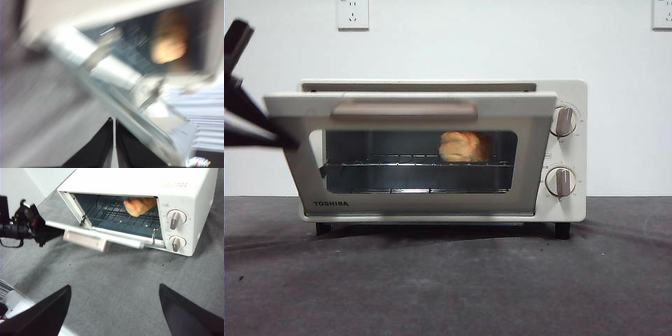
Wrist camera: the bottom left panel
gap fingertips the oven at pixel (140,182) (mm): 267
